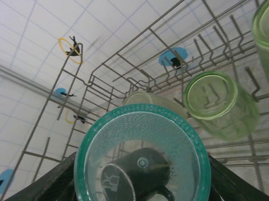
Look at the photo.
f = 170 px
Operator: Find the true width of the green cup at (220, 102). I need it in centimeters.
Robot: I'd estimate 6.7 centimeters.
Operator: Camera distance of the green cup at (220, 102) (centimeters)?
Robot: It's about 18.7 centimeters away.
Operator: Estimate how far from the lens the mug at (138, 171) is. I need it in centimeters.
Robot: Its depth is about 8.9 centimeters.
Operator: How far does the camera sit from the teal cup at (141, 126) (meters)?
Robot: It's 0.092 meters away.
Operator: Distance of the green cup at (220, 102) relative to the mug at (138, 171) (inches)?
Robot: About 5.6 inches, straight-line.
